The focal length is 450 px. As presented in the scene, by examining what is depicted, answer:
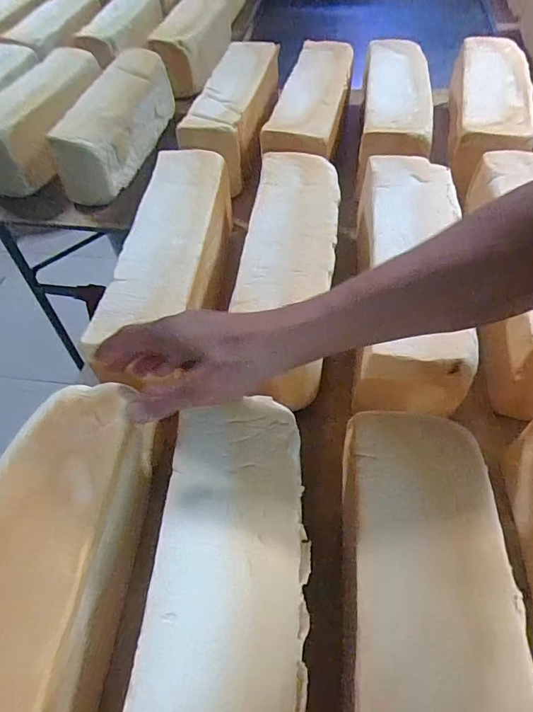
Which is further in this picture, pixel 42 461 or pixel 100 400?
pixel 100 400

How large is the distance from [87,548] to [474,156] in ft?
2.154

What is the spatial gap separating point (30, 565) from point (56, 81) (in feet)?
3.099

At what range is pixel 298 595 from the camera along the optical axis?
0.933ft

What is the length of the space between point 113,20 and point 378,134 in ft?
2.973

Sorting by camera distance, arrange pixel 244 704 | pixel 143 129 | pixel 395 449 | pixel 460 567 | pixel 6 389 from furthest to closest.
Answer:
pixel 6 389 > pixel 143 129 > pixel 395 449 > pixel 460 567 > pixel 244 704

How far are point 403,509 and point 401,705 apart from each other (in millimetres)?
110

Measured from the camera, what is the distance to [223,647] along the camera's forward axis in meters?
0.269

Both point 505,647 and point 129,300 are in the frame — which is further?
point 129,300

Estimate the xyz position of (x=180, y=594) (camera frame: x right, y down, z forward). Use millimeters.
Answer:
(-55, 153, 288)

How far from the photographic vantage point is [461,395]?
416 millimetres

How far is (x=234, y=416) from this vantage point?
362mm

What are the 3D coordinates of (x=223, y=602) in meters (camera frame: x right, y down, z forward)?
(-0.028, 0.156, 0.283)

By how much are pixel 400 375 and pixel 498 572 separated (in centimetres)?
17.3

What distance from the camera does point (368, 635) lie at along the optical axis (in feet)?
0.876

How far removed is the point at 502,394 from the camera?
1.423ft

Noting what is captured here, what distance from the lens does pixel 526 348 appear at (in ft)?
1.303

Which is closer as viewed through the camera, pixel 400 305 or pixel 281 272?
pixel 400 305

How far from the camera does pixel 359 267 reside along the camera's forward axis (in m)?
0.660

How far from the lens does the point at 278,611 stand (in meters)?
0.280

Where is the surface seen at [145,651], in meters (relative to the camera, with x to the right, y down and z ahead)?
(-0.073, 0.178, 0.269)

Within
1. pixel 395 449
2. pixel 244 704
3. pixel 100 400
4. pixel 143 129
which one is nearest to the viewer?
pixel 244 704

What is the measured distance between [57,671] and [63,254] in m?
1.002
